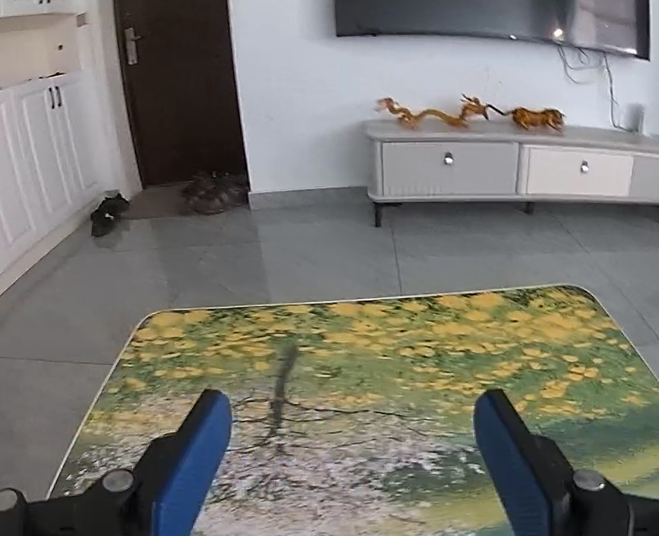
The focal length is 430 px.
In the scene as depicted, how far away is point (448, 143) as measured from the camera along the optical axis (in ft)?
5.328

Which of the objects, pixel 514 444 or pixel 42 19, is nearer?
pixel 514 444

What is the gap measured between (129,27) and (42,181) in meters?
1.177

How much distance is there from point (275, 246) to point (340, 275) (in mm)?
392

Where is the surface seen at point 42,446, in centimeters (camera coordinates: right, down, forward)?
(-79.2, 47.4, 89.5)

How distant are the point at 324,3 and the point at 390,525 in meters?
1.937

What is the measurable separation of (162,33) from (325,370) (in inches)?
104.77

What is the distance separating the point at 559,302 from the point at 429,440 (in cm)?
27.2

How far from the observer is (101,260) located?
1853mm

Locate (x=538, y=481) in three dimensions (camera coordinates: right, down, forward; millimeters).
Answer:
(40, 41, 68)

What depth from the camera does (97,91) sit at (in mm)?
2267

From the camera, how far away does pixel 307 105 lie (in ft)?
6.173

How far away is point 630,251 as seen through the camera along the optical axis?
58.64 inches

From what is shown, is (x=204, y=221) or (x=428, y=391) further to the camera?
(x=204, y=221)

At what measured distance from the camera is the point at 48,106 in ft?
6.195

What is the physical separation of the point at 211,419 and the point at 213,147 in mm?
2719

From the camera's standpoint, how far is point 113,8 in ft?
7.084

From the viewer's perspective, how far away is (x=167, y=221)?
2185mm

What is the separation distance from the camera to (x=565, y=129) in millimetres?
1704

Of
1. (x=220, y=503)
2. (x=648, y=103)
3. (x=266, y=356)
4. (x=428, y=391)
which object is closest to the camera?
(x=220, y=503)

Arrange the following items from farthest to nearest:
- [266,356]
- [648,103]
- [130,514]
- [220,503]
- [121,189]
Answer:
[121,189]
[648,103]
[266,356]
[220,503]
[130,514]

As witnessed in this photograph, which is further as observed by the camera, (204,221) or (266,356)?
(204,221)

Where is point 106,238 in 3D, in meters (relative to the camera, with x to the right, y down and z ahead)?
(-1.211, -0.167, 2.094)
